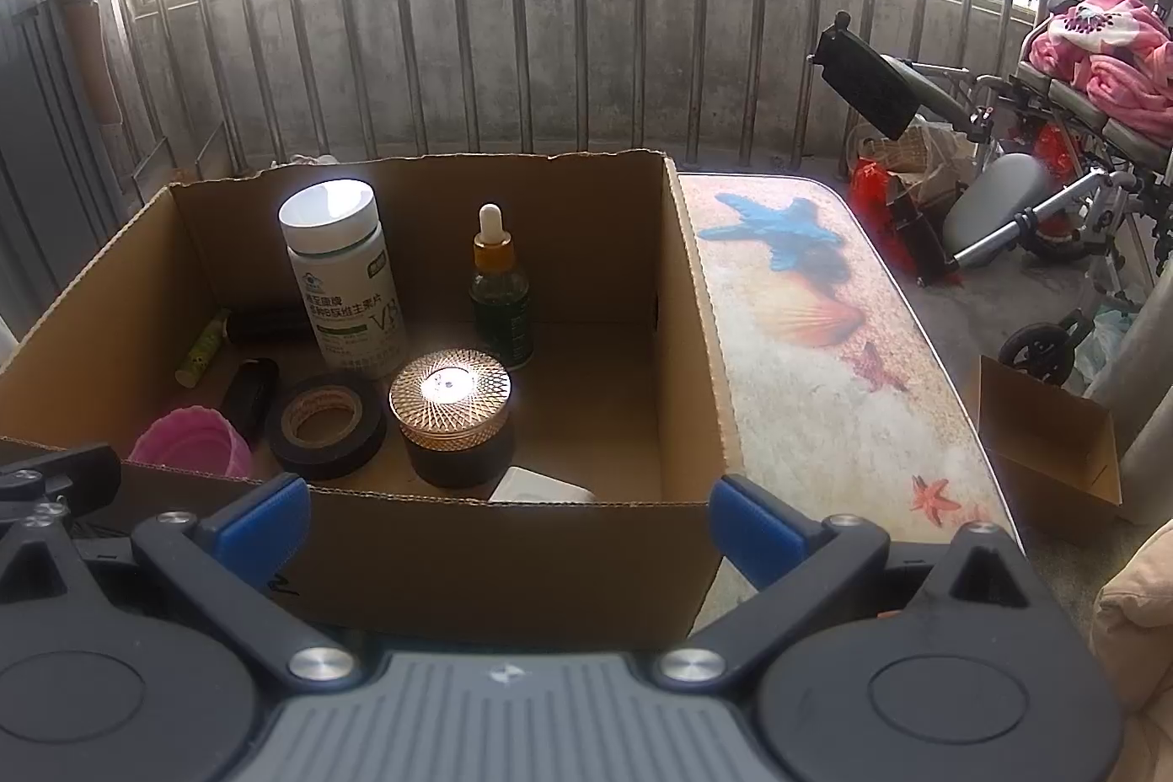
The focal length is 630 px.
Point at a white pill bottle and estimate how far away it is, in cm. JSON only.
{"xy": [343, 282], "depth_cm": 32.4}
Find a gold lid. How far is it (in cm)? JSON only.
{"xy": [452, 416], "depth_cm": 28.6}
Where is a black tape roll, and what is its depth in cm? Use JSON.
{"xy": [327, 425], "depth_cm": 34.2}
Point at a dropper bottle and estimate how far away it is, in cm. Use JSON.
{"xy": [499, 289], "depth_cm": 33.9}
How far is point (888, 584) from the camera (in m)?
0.074
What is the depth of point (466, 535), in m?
0.179
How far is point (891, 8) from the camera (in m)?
1.244
